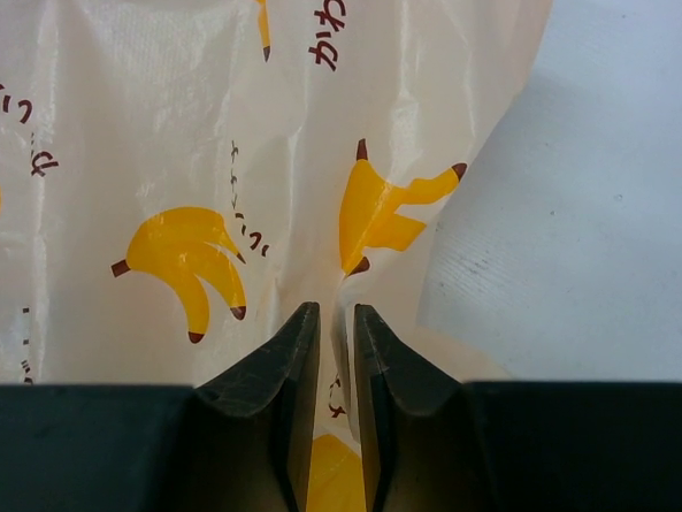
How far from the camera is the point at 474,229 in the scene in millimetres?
284

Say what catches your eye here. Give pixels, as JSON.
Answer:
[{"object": "bag", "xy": [336, 313]}]

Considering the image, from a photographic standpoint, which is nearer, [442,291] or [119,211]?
[119,211]

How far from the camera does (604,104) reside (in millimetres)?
278

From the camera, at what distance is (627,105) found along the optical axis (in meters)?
0.276

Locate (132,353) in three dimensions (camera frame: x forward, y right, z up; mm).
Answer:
(219, -104, -49)

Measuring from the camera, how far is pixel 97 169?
8.91 inches

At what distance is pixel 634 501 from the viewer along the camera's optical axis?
0.084 ft

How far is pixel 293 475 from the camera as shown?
79 millimetres

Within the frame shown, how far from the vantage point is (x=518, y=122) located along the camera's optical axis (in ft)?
0.934

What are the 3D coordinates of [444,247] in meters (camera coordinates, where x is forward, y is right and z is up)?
(0.286, 0.066, 0.005)

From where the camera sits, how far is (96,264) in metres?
0.225

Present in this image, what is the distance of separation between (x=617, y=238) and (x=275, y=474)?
0.279 m

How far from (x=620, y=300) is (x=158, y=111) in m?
0.284

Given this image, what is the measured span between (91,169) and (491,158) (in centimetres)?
23.5

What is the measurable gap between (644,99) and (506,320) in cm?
16.4
